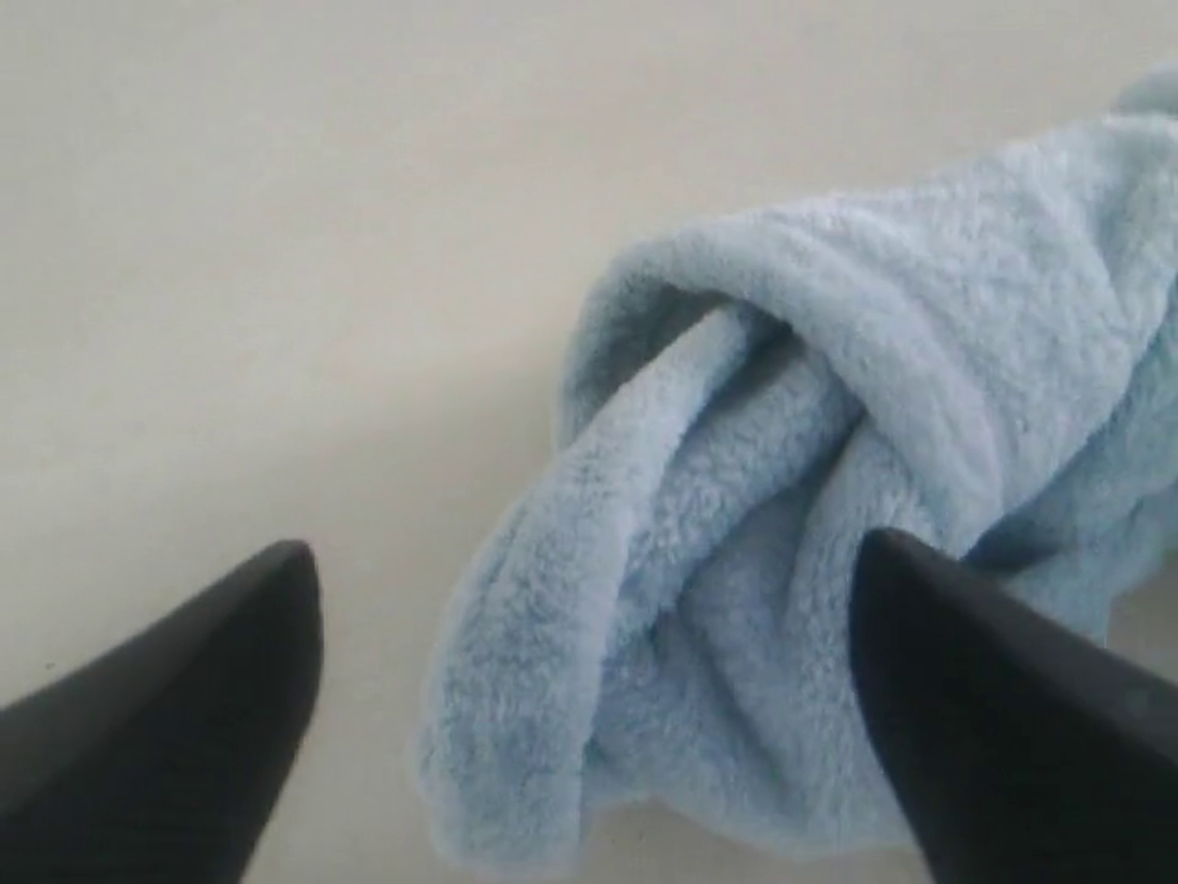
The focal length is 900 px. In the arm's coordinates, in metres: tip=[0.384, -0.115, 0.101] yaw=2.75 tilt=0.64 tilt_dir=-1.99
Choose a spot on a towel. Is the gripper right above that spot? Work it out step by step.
Towel: at (939, 360)
Spot straight below the gripper: (591, 647)
Offset right in the image ≈ 0.064 m
Offset up in the image ≈ 0.051 m
Image right, in the arm's axes = (cos(yaw), sin(yaw)) = (cos(2.75), sin(2.75)) = (-0.924, 0.382)
Image up, in the arm's axes = (-sin(yaw), cos(yaw)) = (-0.382, -0.924)
Move = offset right × image right + offset up × image up = 0.064 × (-0.924, 0.382) + 0.051 × (-0.382, -0.924) = (-0.079, -0.023) m
Target = tip + move = (0.384, -0.115) + (-0.079, -0.023) = (0.305, -0.138) m
Distance to move = √((-0.079)² + (-0.023)²) = 0.082 m
Lined up (within 0.02 m)? 0.082 ≥ 0.02, so no
